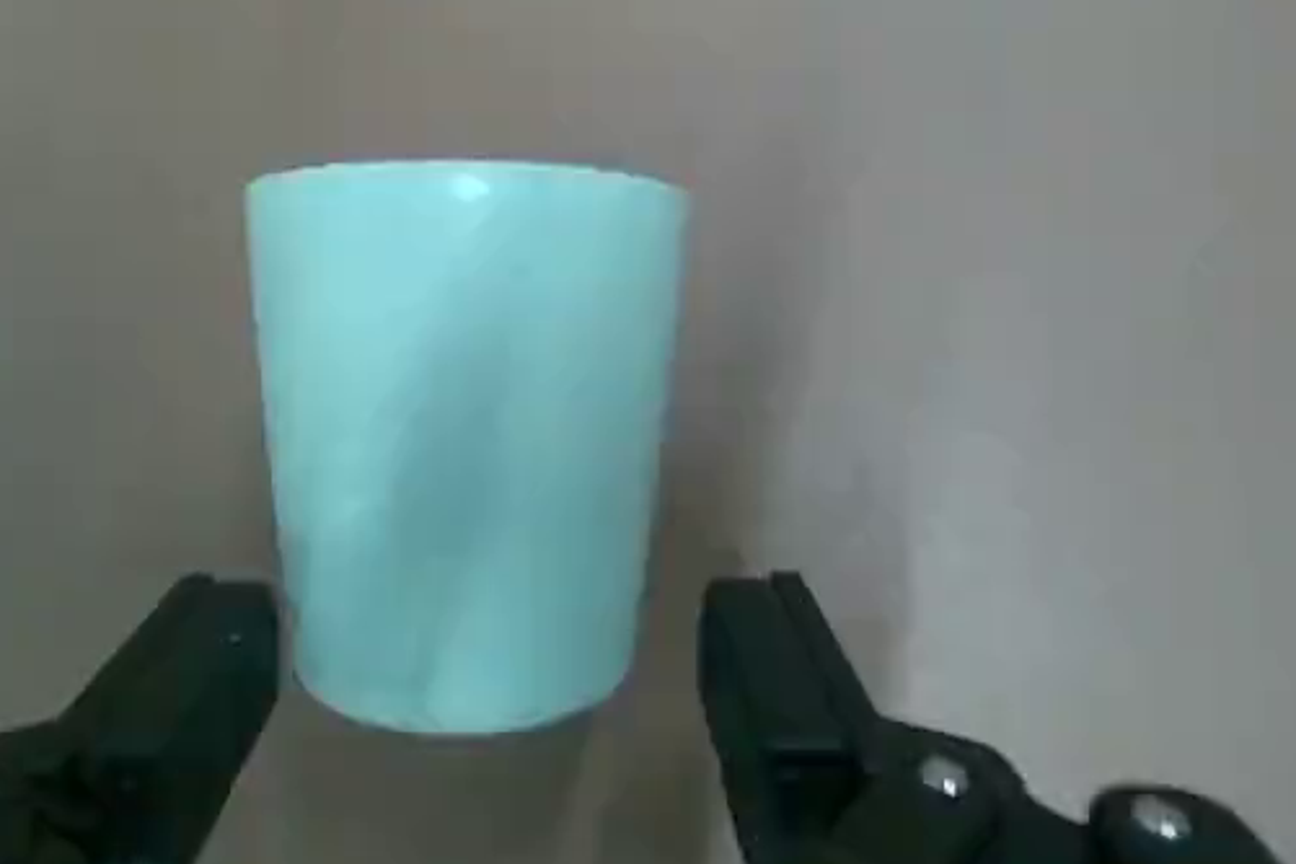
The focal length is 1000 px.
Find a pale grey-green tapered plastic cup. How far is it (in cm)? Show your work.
Location: (466, 316)
Opposite edges: (466, 161), (466, 733)
Size in pixels = 733 − 161 = 572 px
Actual size ≈ 8.1 cm
Depth = focal length × actual size ÷ size in pixels = 1000 × 8.1 ÷ 572 = 14.2 cm
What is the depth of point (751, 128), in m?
0.213
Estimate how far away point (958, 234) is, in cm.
20.3
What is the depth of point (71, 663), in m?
0.207
